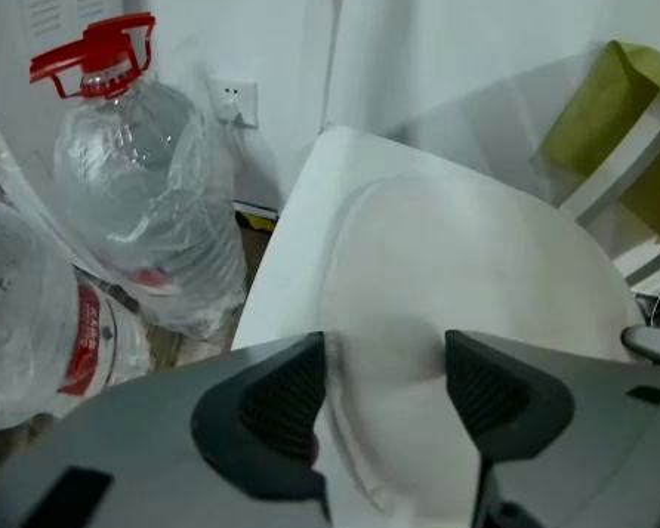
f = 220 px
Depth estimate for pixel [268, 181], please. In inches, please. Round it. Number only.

21

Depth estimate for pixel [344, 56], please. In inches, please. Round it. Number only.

10

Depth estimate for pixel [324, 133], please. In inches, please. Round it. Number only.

9

